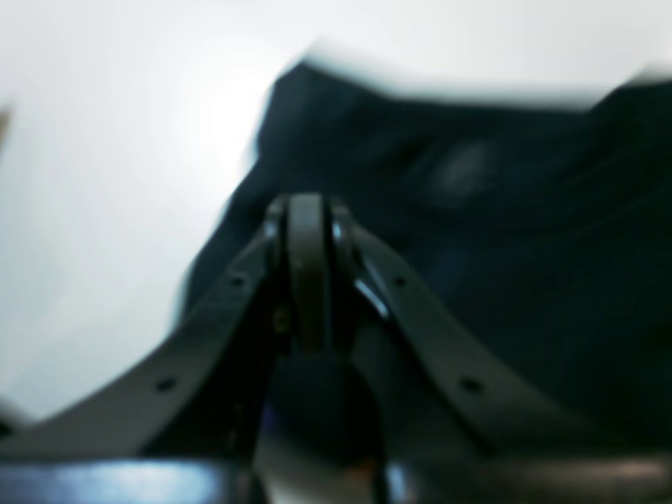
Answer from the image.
- viewer distance to pixel <521, 274>: 20.0cm
- distance between pixel <521, 274> and pixel <71, 169>: 30.6cm
- pixel <71, 169> z-depth: 27.2cm
- pixel <631, 337> → pixel <226, 39> length: 33.1cm
- lens-to-pixel <631, 337> distance: 18.2cm
- Distance (pixel <148, 159>, pixel <128, 64>): 10.4cm
- pixel <232, 146> distance to camera: 26.2cm
